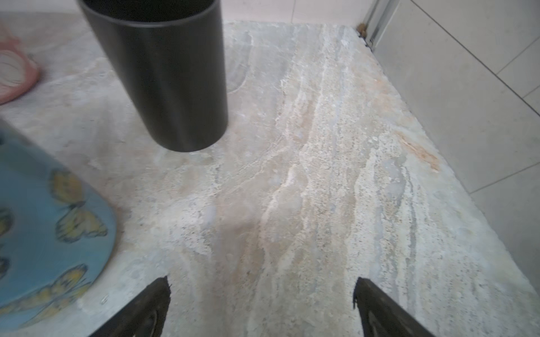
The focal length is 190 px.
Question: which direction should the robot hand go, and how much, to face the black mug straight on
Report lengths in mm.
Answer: 51 mm left and 106 mm up.

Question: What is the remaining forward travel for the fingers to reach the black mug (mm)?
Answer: 60 mm.

